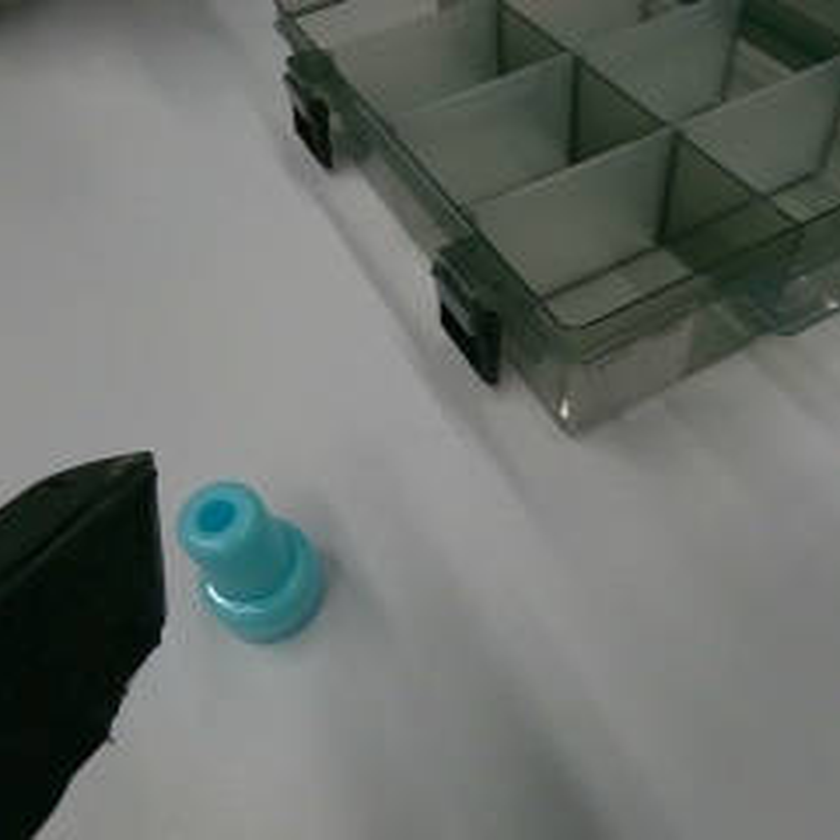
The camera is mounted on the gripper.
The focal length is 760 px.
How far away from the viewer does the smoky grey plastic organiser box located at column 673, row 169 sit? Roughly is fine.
21 centimetres
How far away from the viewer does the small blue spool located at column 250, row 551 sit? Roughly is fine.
15 centimetres
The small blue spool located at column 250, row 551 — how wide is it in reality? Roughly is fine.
2 centimetres
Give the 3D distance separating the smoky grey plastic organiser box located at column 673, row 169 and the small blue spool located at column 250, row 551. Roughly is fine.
15 centimetres
